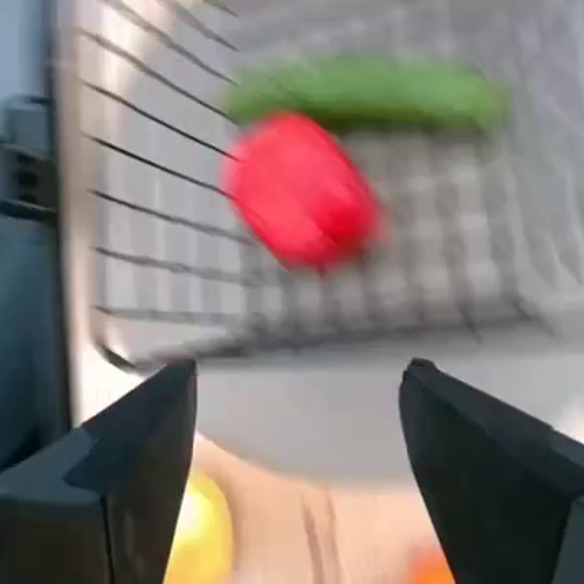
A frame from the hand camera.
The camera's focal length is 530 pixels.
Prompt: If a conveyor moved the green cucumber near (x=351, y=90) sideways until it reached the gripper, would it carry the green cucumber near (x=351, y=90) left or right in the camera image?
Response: left

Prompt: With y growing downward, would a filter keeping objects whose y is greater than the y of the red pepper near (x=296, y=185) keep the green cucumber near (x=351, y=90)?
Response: no

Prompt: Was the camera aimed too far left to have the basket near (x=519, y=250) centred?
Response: yes

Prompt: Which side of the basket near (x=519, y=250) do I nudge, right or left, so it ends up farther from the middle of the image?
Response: left

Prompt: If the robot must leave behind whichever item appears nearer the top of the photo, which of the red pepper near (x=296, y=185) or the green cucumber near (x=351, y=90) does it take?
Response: the red pepper

